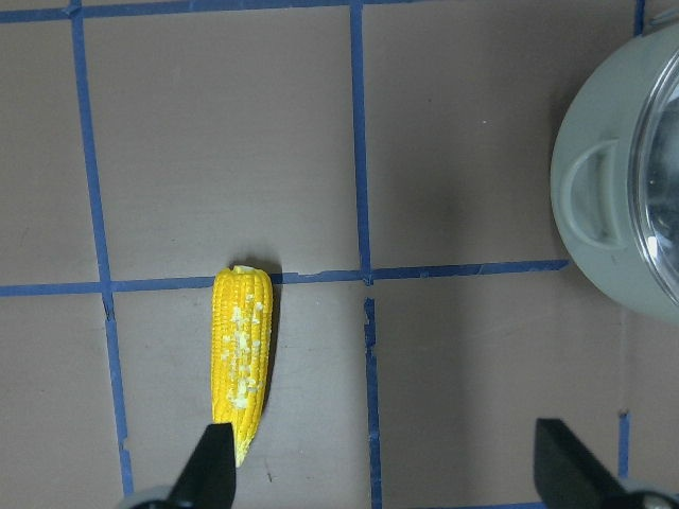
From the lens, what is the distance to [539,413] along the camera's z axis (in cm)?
46.7

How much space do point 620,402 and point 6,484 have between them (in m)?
0.595

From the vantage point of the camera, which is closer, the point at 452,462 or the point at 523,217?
the point at 523,217

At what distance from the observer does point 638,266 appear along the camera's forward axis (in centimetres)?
32.3

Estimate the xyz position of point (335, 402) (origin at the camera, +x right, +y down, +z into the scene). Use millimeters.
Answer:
(-6, 138, 465)

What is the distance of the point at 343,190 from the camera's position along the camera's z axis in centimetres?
43.8

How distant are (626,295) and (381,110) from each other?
0.245 m

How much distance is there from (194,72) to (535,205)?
12.61 inches

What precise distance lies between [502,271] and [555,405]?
0.460 feet

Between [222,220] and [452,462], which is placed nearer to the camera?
[222,220]

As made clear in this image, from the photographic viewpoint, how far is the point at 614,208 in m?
0.318

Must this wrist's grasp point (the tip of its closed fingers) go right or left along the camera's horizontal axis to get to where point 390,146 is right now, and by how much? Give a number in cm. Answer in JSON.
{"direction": "right", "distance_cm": 3.0}

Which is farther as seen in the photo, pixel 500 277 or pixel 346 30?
pixel 500 277

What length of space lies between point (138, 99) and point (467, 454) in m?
0.443

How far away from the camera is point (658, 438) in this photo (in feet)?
1.545

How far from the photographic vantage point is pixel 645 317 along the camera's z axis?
455 mm

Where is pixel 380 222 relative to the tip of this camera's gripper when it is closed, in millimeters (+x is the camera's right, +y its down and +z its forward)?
(22, -88, 281)

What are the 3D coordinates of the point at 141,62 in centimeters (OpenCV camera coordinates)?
(-17.2, -16.7, 42.2)

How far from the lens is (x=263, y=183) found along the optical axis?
1.433ft

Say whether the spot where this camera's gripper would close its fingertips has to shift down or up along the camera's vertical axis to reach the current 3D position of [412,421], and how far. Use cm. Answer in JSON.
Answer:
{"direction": "down", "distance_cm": 9.9}

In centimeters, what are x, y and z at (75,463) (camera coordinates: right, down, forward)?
(-25.6, 20.0, 47.2)

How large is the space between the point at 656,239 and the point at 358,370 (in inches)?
10.43

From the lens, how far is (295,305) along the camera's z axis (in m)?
0.452

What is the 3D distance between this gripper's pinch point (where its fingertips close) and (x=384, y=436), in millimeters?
331

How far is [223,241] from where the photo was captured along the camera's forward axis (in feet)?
1.456
